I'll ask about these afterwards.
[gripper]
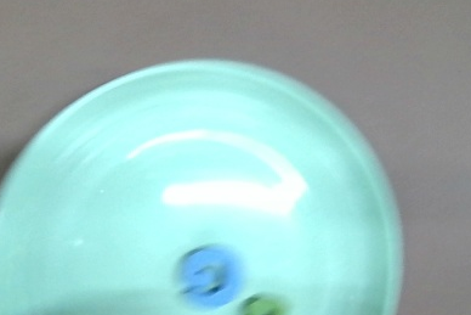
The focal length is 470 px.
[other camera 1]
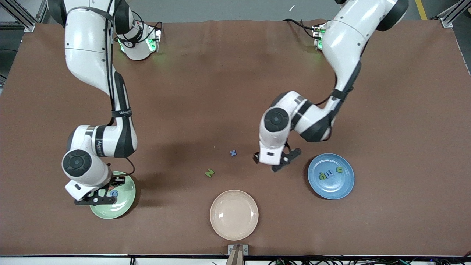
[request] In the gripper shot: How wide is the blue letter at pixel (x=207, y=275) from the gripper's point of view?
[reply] 3.2 cm.
